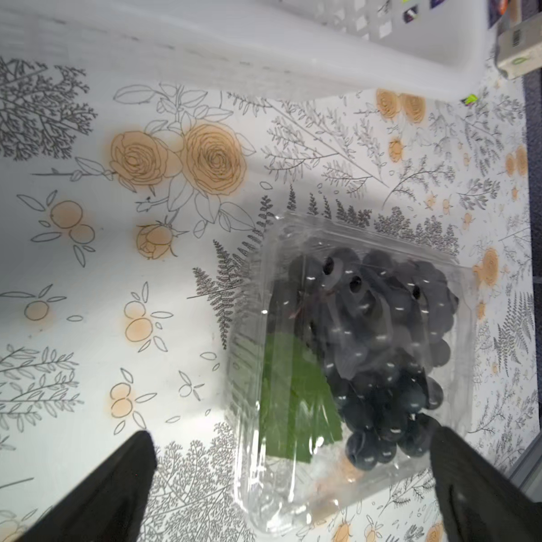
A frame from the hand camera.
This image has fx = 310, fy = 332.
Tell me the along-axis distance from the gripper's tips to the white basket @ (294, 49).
1.6 inches

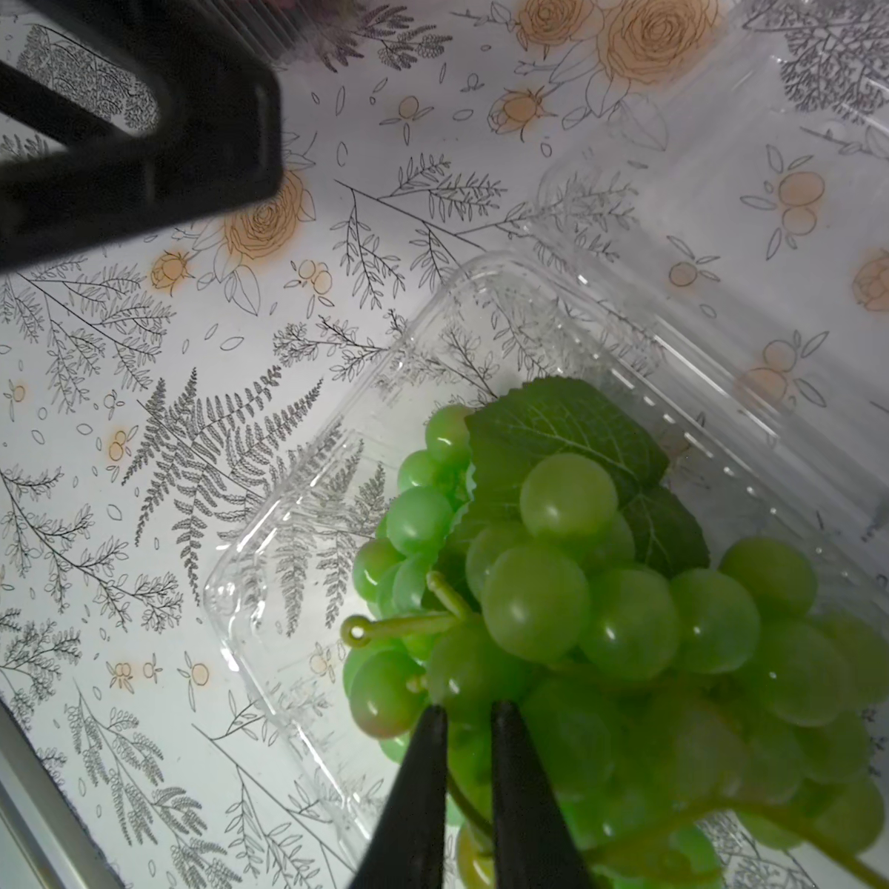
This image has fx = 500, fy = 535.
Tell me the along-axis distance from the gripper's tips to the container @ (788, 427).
3.0 inches

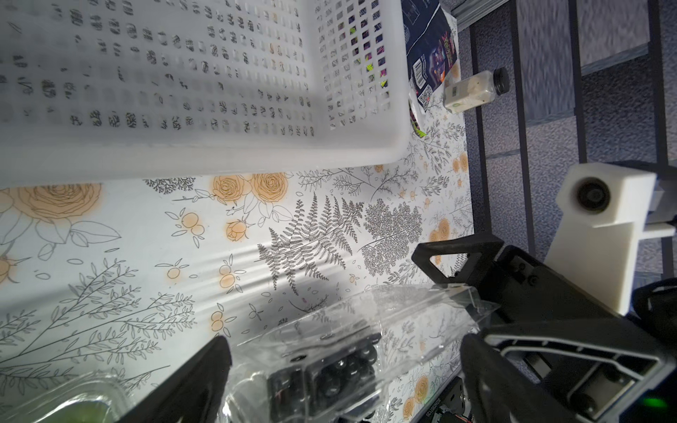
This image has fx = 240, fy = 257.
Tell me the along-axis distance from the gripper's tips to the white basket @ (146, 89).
5.6 inches

